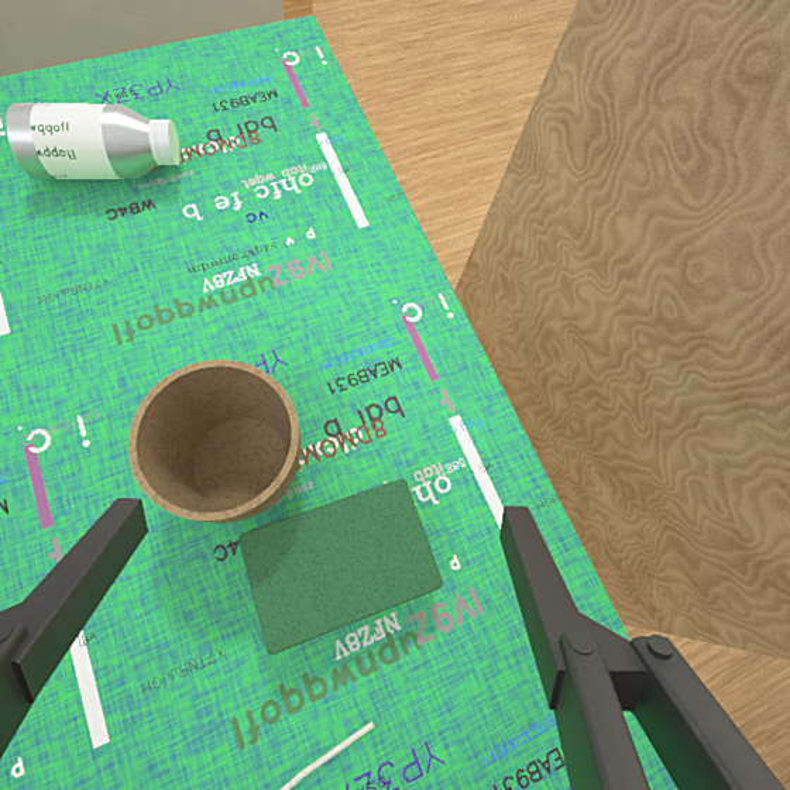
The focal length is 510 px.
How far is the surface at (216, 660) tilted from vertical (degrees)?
About 90°.
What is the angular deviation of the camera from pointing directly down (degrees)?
About 19°.
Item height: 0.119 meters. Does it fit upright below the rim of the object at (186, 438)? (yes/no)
No.
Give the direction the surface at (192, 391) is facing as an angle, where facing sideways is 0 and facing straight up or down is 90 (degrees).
About 3°.
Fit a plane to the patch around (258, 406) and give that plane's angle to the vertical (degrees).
About 11°.
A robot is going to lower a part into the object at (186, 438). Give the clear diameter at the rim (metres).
About 0.077 meters.
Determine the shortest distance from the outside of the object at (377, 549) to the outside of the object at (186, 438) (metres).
About 0.006 meters.
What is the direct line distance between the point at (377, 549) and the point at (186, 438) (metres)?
About 0.137 meters.
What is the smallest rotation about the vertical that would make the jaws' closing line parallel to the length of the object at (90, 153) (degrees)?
About 6°.
